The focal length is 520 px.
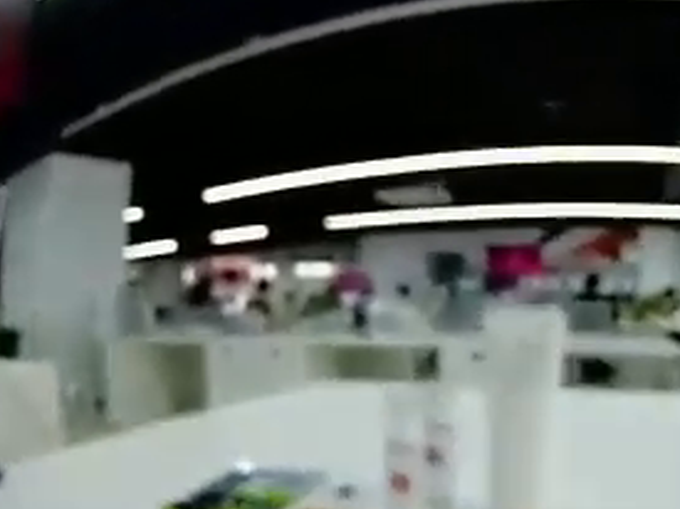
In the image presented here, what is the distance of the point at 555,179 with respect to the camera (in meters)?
4.963

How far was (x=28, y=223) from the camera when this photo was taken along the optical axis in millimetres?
3981

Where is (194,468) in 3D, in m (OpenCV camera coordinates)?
(-0.190, 0.254, 0.601)

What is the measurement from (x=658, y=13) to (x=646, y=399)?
8.644 feet

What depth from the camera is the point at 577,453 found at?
585 millimetres

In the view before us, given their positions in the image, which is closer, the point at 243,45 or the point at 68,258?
the point at 243,45

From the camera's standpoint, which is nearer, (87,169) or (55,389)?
(55,389)

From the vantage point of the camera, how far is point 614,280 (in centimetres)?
460.3

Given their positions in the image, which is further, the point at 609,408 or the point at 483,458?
the point at 609,408

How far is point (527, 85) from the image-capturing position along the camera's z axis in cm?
377.3

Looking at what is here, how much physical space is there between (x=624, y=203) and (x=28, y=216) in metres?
5.484

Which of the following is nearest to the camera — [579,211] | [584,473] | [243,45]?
[584,473]

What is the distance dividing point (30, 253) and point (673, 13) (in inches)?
191.51

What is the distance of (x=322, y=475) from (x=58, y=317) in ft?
13.400

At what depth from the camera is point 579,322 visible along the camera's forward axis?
4.122 metres

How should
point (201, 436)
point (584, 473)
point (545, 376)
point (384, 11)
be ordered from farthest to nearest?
1. point (384, 11)
2. point (201, 436)
3. point (584, 473)
4. point (545, 376)

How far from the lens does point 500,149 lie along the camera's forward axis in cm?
481.3

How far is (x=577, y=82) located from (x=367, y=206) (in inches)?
104.00

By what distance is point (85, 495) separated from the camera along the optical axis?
495mm

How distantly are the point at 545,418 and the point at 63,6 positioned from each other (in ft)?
12.119

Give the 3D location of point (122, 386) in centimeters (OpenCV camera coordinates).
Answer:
(-163.9, 88.2, 358.5)

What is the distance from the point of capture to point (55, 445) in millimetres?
1933

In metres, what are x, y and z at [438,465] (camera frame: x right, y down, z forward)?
(0.088, 0.191, 0.443)
